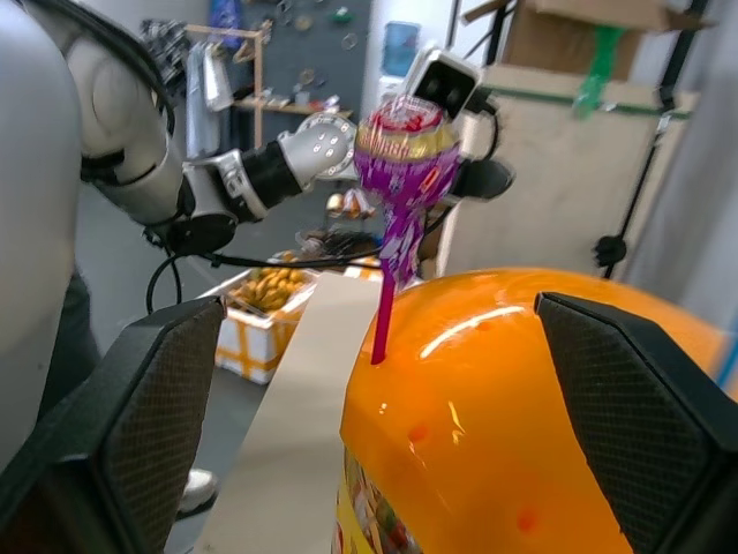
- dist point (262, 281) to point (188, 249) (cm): 117.9
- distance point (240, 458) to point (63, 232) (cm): 23.0
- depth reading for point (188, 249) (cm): 40.3
